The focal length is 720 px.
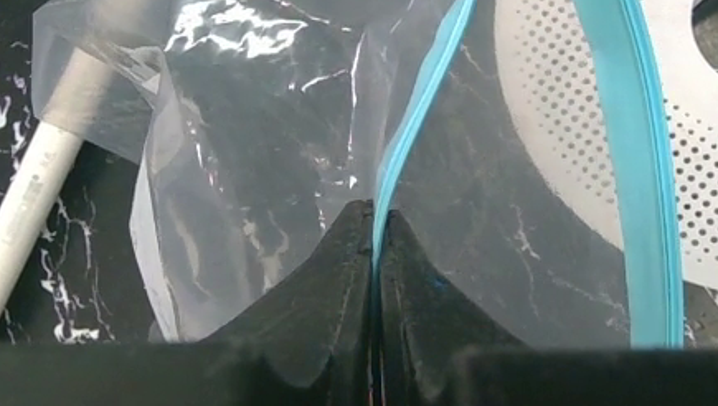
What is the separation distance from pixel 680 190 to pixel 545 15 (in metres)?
0.082

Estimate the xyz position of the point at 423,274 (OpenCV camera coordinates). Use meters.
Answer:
(0.009, 0.010, 0.103)

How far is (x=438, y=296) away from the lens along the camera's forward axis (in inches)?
3.75

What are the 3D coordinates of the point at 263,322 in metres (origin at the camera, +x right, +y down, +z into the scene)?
(-0.011, 0.014, 0.088)

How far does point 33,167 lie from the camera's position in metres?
0.399

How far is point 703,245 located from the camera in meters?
0.250

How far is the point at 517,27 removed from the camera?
10.59 inches

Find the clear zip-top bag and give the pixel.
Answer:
(276, 48)

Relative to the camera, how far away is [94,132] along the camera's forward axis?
0.408m

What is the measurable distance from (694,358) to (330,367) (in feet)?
0.134

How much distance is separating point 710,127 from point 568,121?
1.95 inches

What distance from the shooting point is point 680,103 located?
0.821 ft

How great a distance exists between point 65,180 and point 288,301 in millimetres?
370

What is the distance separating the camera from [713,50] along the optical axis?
304 mm

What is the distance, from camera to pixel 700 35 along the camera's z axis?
30.5 cm
